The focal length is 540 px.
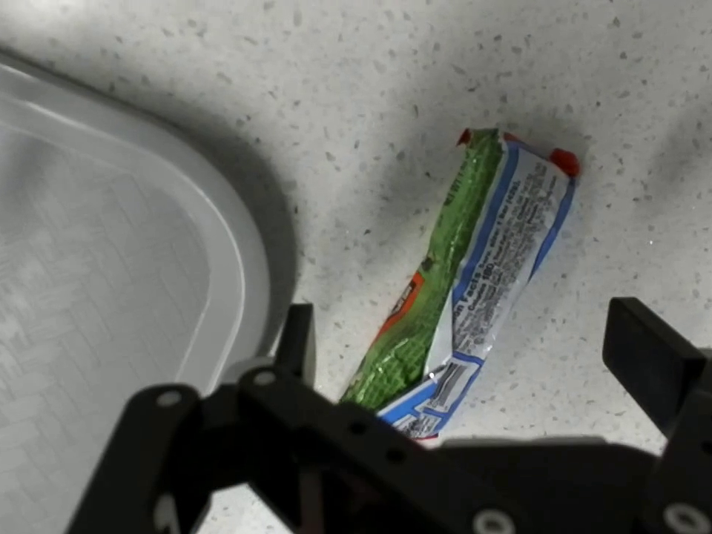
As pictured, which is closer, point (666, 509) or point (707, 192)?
point (666, 509)

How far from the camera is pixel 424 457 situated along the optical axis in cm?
8.2

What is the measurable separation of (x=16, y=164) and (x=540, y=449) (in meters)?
0.170

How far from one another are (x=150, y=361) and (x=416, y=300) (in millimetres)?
99

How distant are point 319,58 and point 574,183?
0.326ft

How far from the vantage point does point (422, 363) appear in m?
0.188

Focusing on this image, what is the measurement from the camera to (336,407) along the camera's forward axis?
0.097m

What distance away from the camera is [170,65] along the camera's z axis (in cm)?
16.8

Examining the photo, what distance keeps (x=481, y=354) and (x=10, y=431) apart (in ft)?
0.568

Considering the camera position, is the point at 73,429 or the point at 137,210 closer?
the point at 137,210

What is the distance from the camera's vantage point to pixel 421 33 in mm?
176

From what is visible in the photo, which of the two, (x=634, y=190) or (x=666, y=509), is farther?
(x=634, y=190)

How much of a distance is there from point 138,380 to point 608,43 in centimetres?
20.5

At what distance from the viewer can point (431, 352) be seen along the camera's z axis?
7.26 inches

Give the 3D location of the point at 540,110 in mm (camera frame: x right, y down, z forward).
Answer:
(65, -55, 190)

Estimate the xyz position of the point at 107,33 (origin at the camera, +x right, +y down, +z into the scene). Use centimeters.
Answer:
(-7.5, -7.0, 16.3)

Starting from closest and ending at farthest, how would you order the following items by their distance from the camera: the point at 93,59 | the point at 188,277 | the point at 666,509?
the point at 666,509
the point at 93,59
the point at 188,277

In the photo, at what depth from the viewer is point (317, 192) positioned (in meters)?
0.188

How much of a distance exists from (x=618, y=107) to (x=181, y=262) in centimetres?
16.4

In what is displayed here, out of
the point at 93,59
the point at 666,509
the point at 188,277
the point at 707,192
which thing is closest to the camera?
the point at 666,509

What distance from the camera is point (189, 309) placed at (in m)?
0.193

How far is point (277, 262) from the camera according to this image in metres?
0.194

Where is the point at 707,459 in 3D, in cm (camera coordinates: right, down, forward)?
(5.1, 2.8, 7.9)
